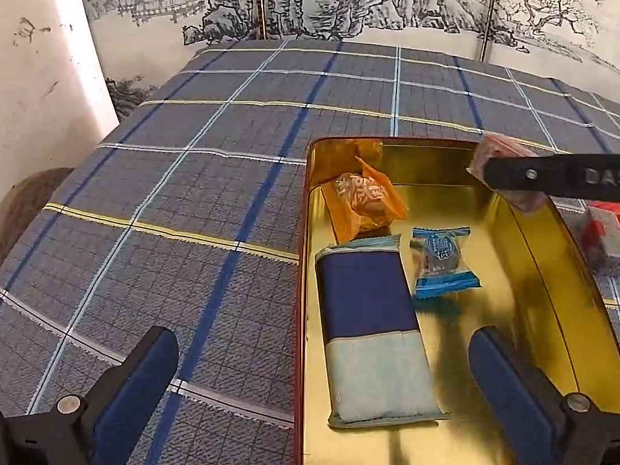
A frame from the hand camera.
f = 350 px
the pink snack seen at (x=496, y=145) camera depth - 7.4 inches
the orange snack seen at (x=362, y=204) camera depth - 9.4 inches
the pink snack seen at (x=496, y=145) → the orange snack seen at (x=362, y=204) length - 3.9 inches
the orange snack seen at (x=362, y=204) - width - 2.0 inches
